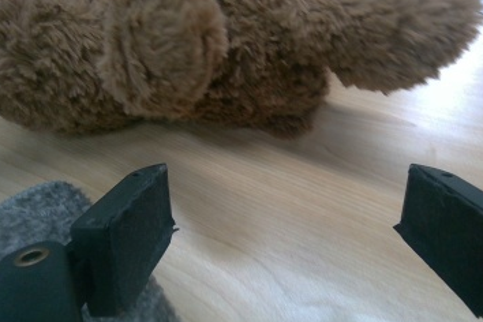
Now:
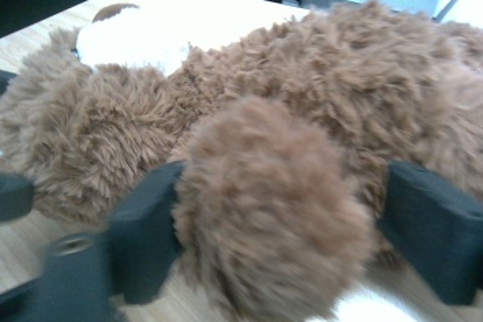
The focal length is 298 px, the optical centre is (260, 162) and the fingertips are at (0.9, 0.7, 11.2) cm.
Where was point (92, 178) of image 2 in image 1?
[44, 59]
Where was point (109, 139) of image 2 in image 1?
[56, 28]
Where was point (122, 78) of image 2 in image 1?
out of view
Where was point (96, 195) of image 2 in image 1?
[48, 78]
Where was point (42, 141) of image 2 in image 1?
out of view
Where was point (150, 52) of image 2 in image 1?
out of view
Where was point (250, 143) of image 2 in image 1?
out of view
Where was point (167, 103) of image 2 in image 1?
[100, 8]
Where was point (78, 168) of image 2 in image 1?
[31, 54]
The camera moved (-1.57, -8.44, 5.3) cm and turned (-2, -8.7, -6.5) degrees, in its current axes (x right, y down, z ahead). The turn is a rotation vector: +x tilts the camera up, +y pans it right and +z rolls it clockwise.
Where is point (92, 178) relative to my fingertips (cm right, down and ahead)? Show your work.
Match in image 1: (44, 59)
Lens distortion: small
Corrected for the turn = (44, 59) rotated by (2, 8.7, 6.5) degrees = (116, 37)
Parallax in y = 37 - 178 = -141 px
Pixels from centre = 37 - 162 = -125 px
Depth = (focal length × move down - pixels from centre × move ahead) / parallax = (298 × (-8.44) - (-125) × 5.3) / (-141) = (-2515.12 - (-662.5)) / (-141) = -1852.62 / (-141) = 13.1 cm
Right of the camera = (x - centre x) × depth / focal length = (92 - 260) × 13.1 / 298 = -7.4 cm
Down from the camera = (y - centre y) × depth / focal length = (178 - 162) × 13.1 / 298 = 0.7 cm
Offset = (right, down, depth) - fingertips = (-7.4, 0.7, 13.1) - (0.9, 0.7, 11.2) = (-8.3, 0.0, 1.9) cm
Would the fingertips close on that exact spot? no
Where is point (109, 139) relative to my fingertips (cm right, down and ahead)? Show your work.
Match in image 1: (56, 28)
Lens distortion: small
Corrected for the turn = (56, 28) rotated by (2, 8.7, 6.5) degrees = (129, 8)
Parallax in y = 8 - 139 = -131 px
Pixels from centre = 8 - 162 = -154 px
Depth = (focal length × move down - pixels from centre × move ahead) / parallax = (298 × (-8.44) - (-154) × 5.3) / (-131) = (-2515.12 - (-816.2)) / (-131) = -1698.92 / (-131) = 13.0 cm
Right of the camera = (x - centre x) × depth / focal length = (109 - 260) × 13.0 / 298 = -6.6 cm
Down from the camera = (y - centre y) × depth / focal length = (139 - 162) × 13.0 / 298 = -1.0 cm
Offset = (right, down, depth) - fingertips = (-6.6, -1.0, 13.0) - (0.9, 0.7, 11.2) = (-7.5, -1.7, 1.8) cm
Would the fingertips close on that exact spot? no
